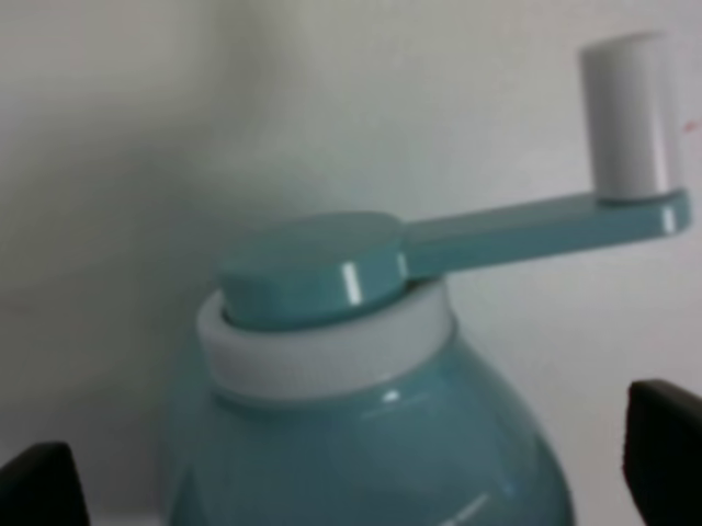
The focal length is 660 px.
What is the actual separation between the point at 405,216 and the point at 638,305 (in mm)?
68

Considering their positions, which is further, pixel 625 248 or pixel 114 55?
pixel 625 248

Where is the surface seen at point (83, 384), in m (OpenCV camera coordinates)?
(-0.057, 0.025, 0.141)

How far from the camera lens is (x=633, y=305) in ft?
0.559

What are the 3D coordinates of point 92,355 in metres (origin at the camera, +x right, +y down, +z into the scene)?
(-0.055, 0.018, 0.140)

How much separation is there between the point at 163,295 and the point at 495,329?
0.257 feet

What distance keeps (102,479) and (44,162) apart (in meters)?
0.069

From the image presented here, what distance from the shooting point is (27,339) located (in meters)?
0.136

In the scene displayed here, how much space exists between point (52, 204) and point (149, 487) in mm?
66

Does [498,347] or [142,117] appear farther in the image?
[498,347]

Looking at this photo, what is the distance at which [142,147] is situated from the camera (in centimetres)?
13.2

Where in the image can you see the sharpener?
[362, 439]

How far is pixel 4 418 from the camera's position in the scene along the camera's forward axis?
13.9cm

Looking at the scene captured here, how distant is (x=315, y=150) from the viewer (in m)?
0.140

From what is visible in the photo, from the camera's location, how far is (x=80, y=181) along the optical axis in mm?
130

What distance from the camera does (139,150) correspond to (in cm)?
13.2

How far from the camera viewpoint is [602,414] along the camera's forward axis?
0.581 ft

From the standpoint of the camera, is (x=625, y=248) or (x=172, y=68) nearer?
(x=172, y=68)
